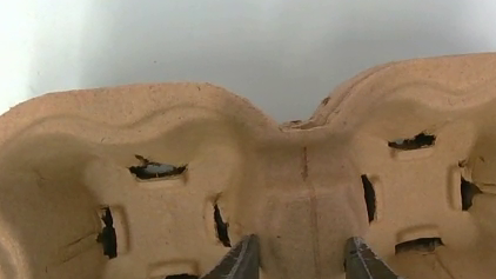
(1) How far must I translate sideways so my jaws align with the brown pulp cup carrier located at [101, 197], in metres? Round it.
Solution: left by 0.08 metres
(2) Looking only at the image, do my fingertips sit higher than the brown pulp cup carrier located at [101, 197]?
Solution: no
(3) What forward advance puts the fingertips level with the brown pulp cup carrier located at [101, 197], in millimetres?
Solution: around 26 millimetres
